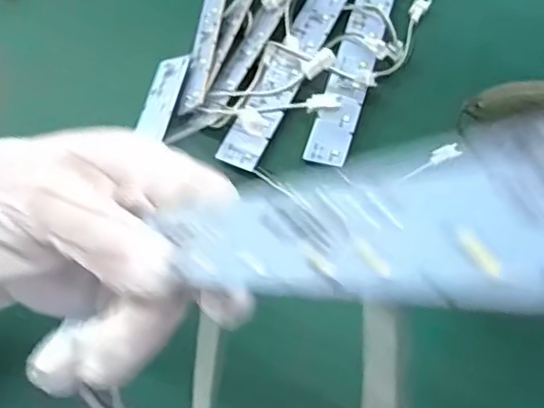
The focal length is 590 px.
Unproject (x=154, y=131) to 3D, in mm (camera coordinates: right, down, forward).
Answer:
(-69, -43, 342)

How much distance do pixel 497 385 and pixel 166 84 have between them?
25.2 centimetres

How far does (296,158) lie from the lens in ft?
1.16

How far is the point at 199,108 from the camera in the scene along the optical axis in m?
0.34

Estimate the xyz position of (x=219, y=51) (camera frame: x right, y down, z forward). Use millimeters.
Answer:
(-33, -95, 359)

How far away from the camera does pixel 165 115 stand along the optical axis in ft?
1.14

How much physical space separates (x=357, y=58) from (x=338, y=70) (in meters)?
0.02

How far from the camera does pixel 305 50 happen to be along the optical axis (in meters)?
0.37

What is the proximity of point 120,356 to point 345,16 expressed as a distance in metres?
0.28

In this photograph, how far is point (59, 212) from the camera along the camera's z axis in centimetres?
19.8

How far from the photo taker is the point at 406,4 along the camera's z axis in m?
0.40

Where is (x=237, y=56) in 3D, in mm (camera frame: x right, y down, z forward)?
(-22, -92, 359)

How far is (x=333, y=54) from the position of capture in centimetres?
37.0

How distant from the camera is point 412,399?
33.4cm

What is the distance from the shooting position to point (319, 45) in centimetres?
37.2
